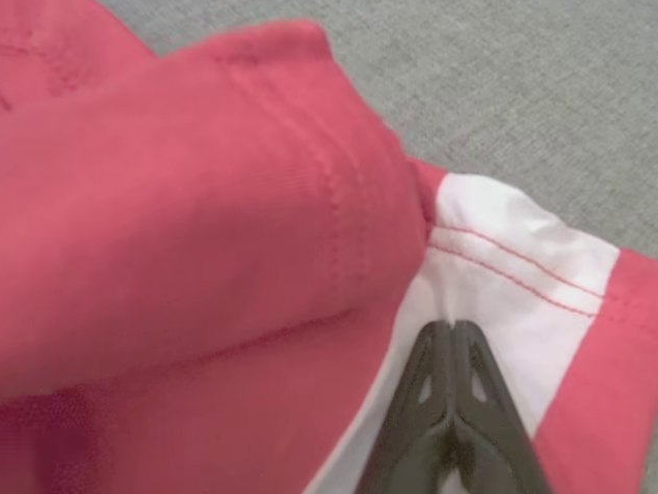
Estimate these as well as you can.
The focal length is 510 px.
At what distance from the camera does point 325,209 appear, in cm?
Roughly 8.4cm

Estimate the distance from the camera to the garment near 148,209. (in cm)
Roughly 7.4cm

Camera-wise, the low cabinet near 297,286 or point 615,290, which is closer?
I can't spot any low cabinet.

